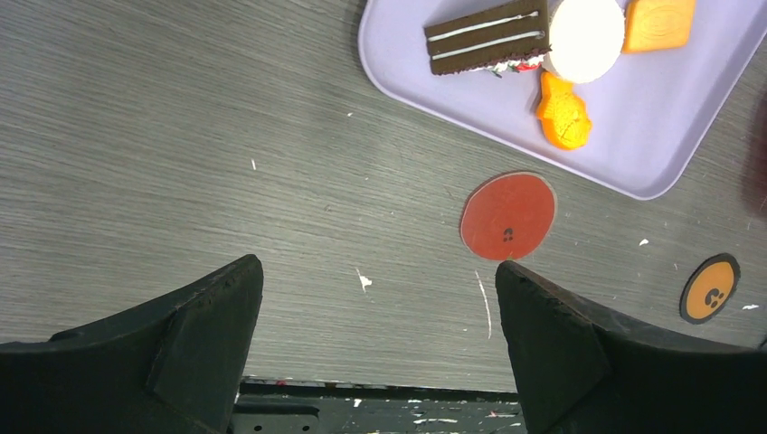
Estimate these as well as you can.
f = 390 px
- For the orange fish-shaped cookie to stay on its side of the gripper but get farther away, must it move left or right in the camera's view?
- right
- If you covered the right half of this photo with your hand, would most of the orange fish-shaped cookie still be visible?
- no
